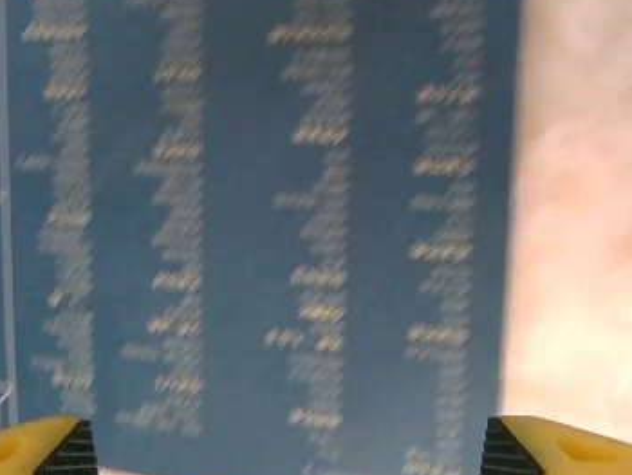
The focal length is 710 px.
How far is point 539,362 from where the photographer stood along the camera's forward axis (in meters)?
0.154

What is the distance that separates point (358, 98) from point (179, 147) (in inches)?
1.74

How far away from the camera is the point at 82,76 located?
0.169 m

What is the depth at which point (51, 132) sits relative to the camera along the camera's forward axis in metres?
0.174

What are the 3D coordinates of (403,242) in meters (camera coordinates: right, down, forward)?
(0.019, 0.001, 0.155)

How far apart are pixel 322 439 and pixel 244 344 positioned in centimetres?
2.9

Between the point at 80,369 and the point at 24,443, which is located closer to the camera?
the point at 24,443

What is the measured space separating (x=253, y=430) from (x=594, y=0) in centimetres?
12.1

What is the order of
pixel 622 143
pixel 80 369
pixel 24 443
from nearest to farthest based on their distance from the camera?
1. pixel 24 443
2. pixel 622 143
3. pixel 80 369

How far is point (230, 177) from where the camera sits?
164 millimetres

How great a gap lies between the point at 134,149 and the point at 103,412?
69mm

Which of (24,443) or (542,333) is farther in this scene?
(542,333)

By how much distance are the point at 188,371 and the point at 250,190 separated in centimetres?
4.8

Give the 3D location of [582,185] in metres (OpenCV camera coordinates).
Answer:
(0.054, -0.011, 0.145)

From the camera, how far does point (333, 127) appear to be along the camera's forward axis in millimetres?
156

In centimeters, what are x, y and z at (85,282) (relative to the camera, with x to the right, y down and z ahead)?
(-5.8, 1.1, 17.9)

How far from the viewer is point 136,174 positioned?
170 mm

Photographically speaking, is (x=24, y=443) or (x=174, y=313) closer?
(x=24, y=443)

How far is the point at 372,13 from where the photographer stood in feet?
0.488

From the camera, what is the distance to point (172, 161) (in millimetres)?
167

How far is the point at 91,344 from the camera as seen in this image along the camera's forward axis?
0.182 m

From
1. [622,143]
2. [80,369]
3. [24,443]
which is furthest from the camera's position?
[80,369]

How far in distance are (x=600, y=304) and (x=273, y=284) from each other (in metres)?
0.070
